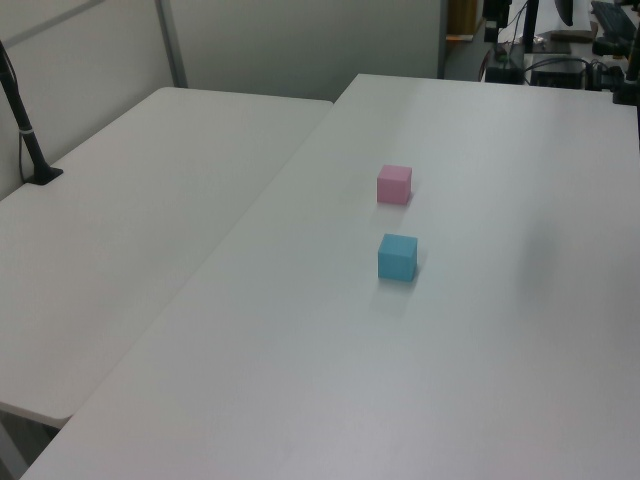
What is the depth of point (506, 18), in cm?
107.6
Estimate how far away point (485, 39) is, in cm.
101.4
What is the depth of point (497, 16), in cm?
96.9
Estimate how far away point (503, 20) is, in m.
1.080
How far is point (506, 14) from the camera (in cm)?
107.2
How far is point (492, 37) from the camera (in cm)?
100.6
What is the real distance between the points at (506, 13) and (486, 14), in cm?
12.1
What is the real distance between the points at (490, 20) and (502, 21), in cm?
10.6
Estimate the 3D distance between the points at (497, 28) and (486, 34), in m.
0.019
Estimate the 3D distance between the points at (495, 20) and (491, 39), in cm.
3.2
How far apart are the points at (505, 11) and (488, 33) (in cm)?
10.1
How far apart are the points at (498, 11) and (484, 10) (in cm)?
2.2
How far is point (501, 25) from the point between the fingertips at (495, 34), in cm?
4.4
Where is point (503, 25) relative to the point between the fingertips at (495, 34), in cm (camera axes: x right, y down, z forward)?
2.2, -2.6, 2.8
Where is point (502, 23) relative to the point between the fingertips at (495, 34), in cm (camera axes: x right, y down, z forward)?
2.0, -2.9, 2.7
